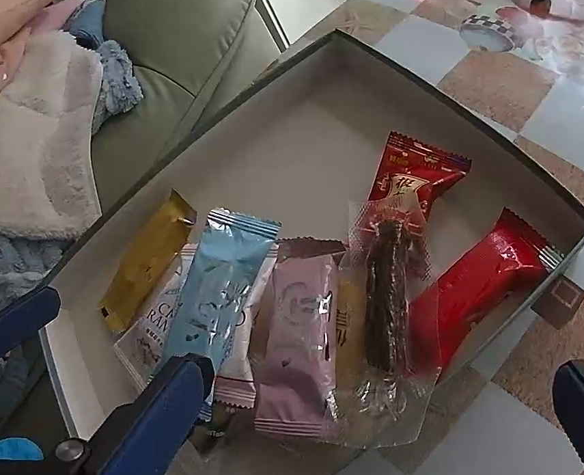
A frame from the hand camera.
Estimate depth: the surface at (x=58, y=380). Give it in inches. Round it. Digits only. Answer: 9
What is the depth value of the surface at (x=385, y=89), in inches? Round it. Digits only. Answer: 10
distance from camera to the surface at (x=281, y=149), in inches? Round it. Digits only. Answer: 11
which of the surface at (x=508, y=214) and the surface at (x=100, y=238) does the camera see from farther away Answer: surface at (x=100, y=238)
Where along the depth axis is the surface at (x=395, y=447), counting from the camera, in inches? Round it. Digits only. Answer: 7
